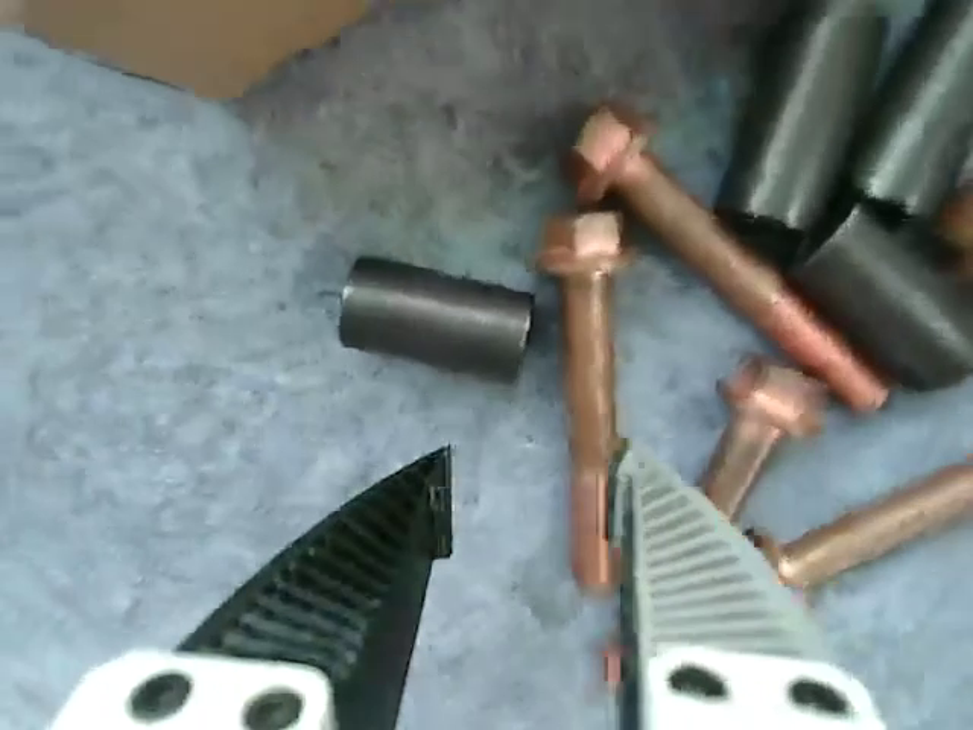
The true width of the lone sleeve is 1.6cm.
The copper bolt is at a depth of 12.5cm.
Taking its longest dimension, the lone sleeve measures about 3.3cm.
